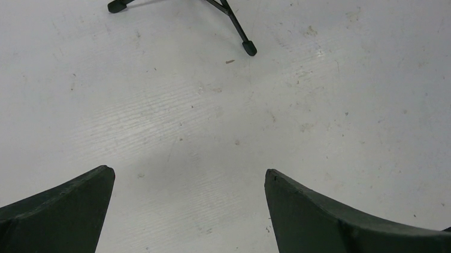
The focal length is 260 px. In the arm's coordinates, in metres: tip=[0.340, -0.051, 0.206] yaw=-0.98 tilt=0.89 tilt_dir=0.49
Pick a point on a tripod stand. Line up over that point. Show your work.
Tripod stand: pixel (250, 48)
Going straight down, the gripper lands at: (176, 155)
Gap right in the picture ≈ 0.095 m
Gap up in the picture ≈ 0.141 m
Picture right, in the arm's axes = (cos(yaw), sin(yaw)) = (cos(-0.98), sin(-0.98)) = (0.557, -0.830)
Picture up, in the arm's axes = (-sin(yaw), cos(yaw)) = (0.830, 0.557)
Move = gap right × picture right + gap up × picture up = 0.095 × (0.557, -0.830) + 0.141 × (0.830, 0.557) = (0.170, 0.000) m
Target = tip + move = (0.340, -0.051) + (0.170, 0.000) = (0.510, -0.051) m
Distance to move = √(0.170² + 0.000²) = 0.170 m
Lined up before moving (within 0.02 m)? 0.170 ≥ 0.02, so no
